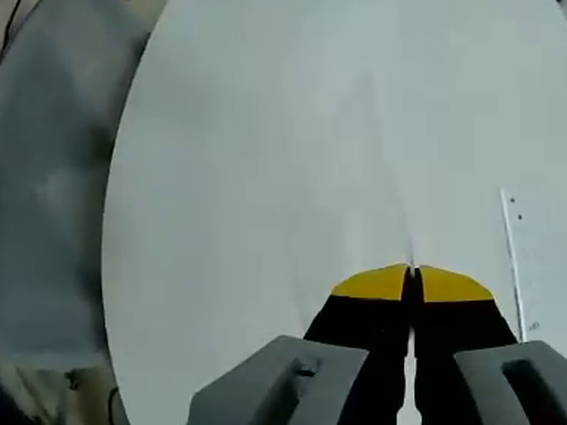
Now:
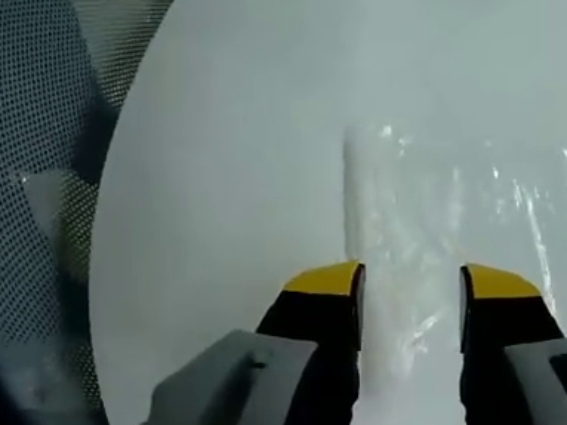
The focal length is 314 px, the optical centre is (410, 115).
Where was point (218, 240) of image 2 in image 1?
[165, 226]
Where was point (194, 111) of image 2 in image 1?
[151, 157]
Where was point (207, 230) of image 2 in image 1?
[160, 221]
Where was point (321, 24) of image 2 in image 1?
[222, 94]
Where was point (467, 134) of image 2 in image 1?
[304, 170]
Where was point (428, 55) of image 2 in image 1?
[290, 113]
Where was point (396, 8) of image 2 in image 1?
[275, 74]
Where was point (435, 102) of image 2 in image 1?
[286, 149]
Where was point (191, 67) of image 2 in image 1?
[148, 128]
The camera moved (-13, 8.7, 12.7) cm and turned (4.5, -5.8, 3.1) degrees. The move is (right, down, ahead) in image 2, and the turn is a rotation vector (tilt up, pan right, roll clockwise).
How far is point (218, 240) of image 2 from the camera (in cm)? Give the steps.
Same point in image 1: (165, 226)
Lens distortion: too large to triangulate
Depth: about 13.1 cm
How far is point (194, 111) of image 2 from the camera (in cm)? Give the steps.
Same point in image 1: (151, 157)
Lens distortion: too large to triangulate
Depth: about 16.0 cm
